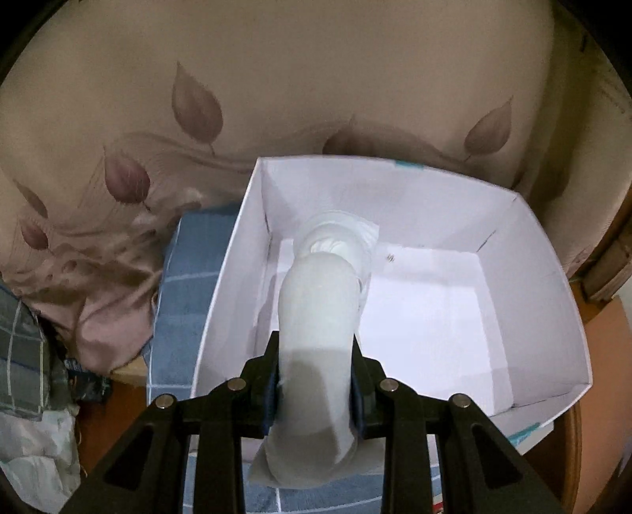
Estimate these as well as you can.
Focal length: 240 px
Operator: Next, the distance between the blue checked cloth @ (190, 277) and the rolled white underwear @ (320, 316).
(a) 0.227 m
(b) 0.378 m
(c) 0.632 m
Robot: (a) 0.227 m
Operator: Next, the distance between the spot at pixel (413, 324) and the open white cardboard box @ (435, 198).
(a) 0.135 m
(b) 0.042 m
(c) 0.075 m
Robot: (a) 0.135 m
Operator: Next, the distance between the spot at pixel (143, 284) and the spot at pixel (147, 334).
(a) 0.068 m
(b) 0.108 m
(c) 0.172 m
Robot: (b) 0.108 m
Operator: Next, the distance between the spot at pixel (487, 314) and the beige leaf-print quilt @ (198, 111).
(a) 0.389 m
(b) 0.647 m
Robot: (a) 0.389 m
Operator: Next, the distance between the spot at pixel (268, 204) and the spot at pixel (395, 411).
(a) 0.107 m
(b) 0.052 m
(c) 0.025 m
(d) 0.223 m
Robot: (d) 0.223 m
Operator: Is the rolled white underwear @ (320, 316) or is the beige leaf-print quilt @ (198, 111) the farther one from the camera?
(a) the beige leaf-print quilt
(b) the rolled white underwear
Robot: (a) the beige leaf-print quilt
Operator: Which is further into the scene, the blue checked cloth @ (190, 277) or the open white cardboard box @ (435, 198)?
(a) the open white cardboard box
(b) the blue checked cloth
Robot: (b) the blue checked cloth
